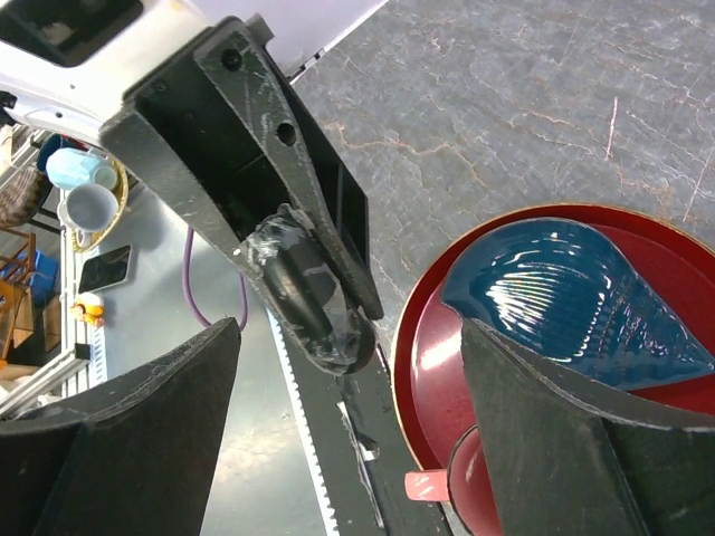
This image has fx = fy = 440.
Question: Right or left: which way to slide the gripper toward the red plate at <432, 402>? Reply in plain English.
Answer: Right, no doubt.

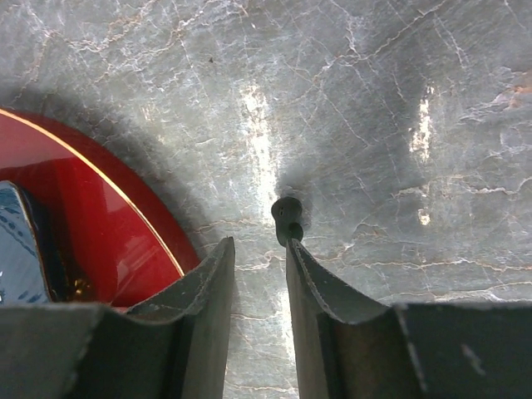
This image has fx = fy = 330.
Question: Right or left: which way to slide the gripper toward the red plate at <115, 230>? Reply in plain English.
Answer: Left, no doubt.

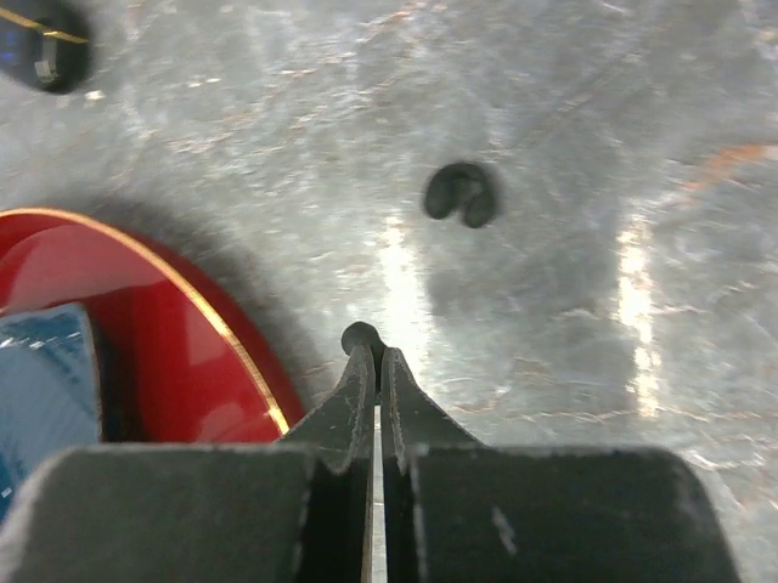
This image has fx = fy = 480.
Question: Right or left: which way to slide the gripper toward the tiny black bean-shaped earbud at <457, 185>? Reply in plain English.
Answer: Right, no doubt.

